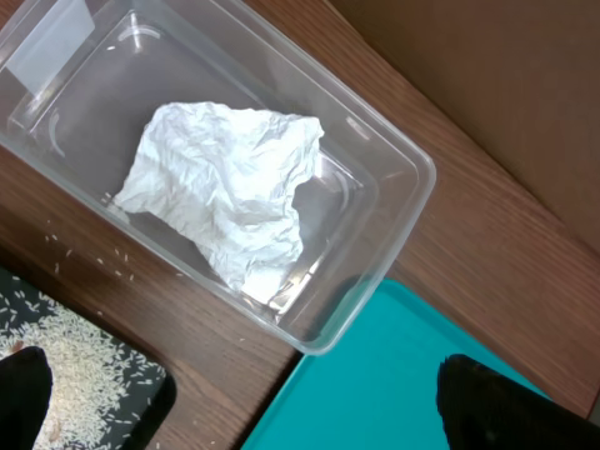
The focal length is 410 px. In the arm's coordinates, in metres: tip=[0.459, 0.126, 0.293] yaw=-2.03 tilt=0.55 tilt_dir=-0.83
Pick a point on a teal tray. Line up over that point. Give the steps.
Teal tray: at (354, 401)
Where the gripper would land: (179, 276)
Gap right in the picture ≈ 0.179 m
Gap up in the picture ≈ -0.129 m
Picture right, in the arm's axes = (cos(yaw), sin(yaw)) = (cos(-2.03), sin(-2.03)) = (-0.443, -0.896)
Picture up, in the arm's axes = (-sin(yaw), cos(yaw)) = (0.896, -0.443)
Move = gap right · picture right + gap up · picture up = 0.179 · (-0.443, -0.896) + (-0.129) · (0.896, -0.443) = (-0.195, -0.103) m
New position = tip + move = (0.459, 0.126) + (-0.195, -0.103) = (0.264, 0.023) m
Distance to move = √((-0.195)² + (-0.103)²) = 0.221 m
Lined up before moving (within 0.02 m)? 0.221 ≥ 0.02, so no
